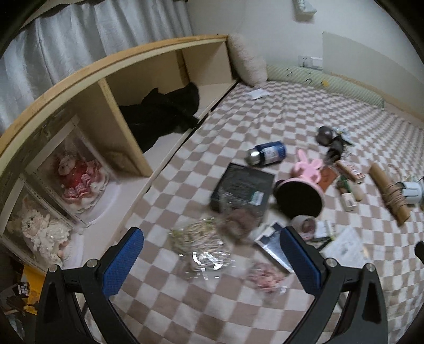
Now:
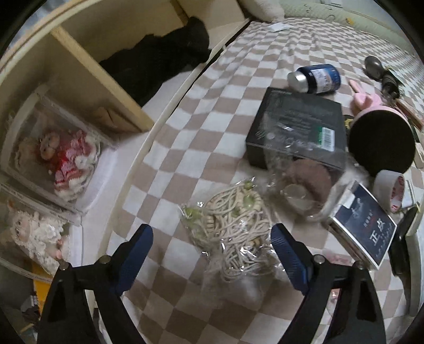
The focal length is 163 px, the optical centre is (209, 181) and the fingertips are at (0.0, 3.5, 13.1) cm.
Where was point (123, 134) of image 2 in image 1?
[126, 173]
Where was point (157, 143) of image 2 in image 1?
[153, 187]
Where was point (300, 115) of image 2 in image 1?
[244, 183]
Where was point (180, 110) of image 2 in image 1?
[170, 165]
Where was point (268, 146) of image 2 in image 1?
[221, 201]
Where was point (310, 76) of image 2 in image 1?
[261, 152]
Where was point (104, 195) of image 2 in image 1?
[108, 215]
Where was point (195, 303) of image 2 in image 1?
[174, 288]
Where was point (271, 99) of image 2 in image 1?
[229, 172]
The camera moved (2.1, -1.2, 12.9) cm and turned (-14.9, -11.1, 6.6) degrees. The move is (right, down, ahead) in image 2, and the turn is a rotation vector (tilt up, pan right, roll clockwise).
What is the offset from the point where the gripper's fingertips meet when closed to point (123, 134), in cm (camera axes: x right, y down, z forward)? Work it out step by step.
Same point in image 1: (126, 173)
Lens distortion: noticeable, but triangulation still works here
Without the rotation = (126, 173) rotated by (14.9, 11.1, -6.6) degrees = (158, 139)
Disparity in x = 158 - 123 = 35 px
Pixels from centre = 158 - 209 = -51 px
Depth = (focal length × move right - pixels from centre × move ahead) / disparity = (163 × 2.1 - (-51) × 12.9) / 35 = (342.3 - (-657.9)) / 35 = 1000.2 / 35 = 28.6 cm
Right of the camera ≈ -17.5 cm
Down from the camera ≈ -9.6 cm
From the fingertips = (right, down, depth) - fingertips = (-17.5, -9.6, 28.6) - (0.0, 3.5, 13.1) = (-17.5, -13.1, 15.5) cm
Between the fingers? no
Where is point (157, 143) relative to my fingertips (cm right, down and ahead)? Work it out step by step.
Same point in image 1: (153, 187)
Lens distortion: small
Without the rotation = (153, 187) rotated by (14.9, 11.1, -6.6) degrees = (184, 149)
Disparity in x = 184 - 157 = 27 px
Pixels from centre = 184 - 209 = -25 px
Depth = (focal length × move right - pixels from centre × move ahead) / disparity = (163 × 2.1 - (-25) × 12.9) / 27 = (342.3 - (-322.5)) / 27 = 664.8 / 27 = 24.6 cm
Right of the camera ≈ -8.3 cm
Down from the camera ≈ -6.1 cm
From the fingertips = (right, down, depth) - fingertips = (-8.3, -6.1, 24.6) - (0.0, 3.5, 13.1) = (-8.3, -9.6, 11.5) cm
Between the fingers? no
